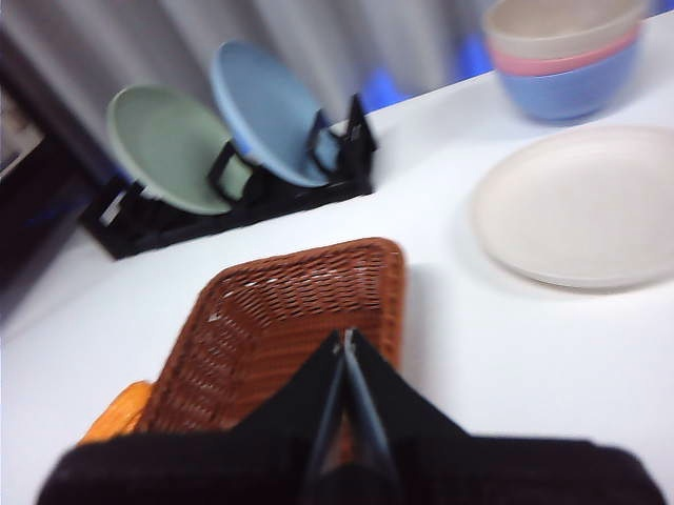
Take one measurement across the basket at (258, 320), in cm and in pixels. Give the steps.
True size ≈ 20.9 cm
Edge pixels: (162, 373), (404, 281)
Apparent size = √((404 - 162)² + (373 - 281)²) = 259 px
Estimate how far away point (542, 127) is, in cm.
55.1
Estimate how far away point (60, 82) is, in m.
0.777
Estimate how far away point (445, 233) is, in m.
0.480
